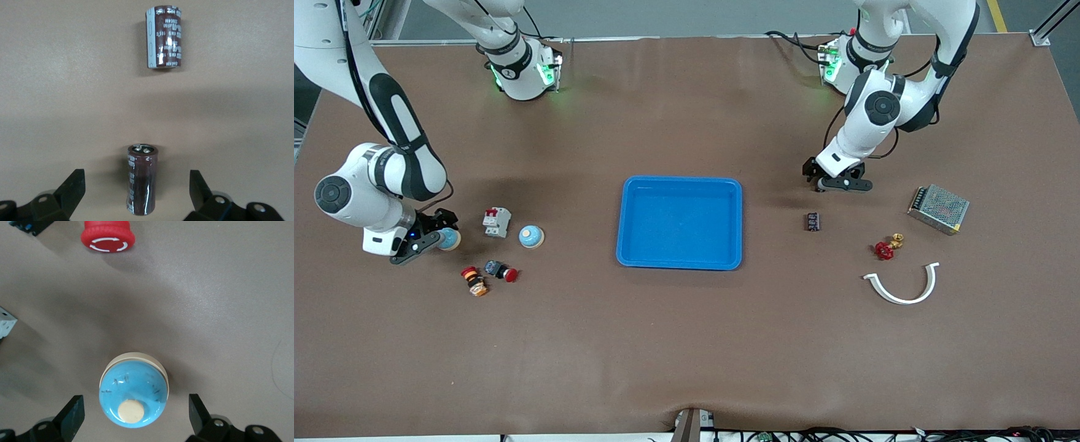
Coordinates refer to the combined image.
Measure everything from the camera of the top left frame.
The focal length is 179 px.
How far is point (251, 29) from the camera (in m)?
0.166
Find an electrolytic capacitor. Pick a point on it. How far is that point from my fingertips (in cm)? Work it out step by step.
Where the fingertips would meet: pixel (137, 179), depth ~ 16.4 cm
Electrolytic capacitor: pixel (141, 179), depth ~ 16.3 cm
Forward = object depth - fingertip depth = 16.3 - 16.4 = -0.1 cm
Right of the fingertips ~ 0.4 cm
Down from the fingertips ~ -0.1 cm
Distance = sqrt(forward**2 + right**2 + down**2) = sqrt((-0.1)**2 + 0.4**2 + (-0.1)**2) = 0.4 cm
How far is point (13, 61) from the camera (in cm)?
16.7
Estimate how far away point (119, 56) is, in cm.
16.8
